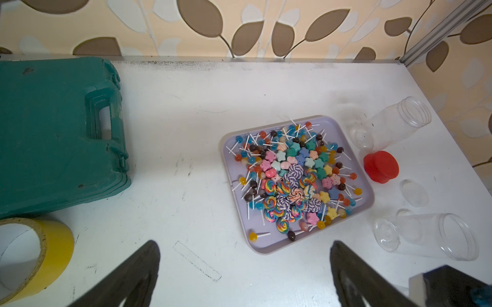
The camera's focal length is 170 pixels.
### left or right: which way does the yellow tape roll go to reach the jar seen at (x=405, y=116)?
Right.

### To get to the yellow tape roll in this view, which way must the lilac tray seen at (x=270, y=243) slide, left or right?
Left.

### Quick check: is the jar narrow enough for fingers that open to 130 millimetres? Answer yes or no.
Yes.

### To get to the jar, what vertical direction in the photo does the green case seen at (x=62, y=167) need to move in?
Up.

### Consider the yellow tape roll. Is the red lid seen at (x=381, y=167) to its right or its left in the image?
Right.

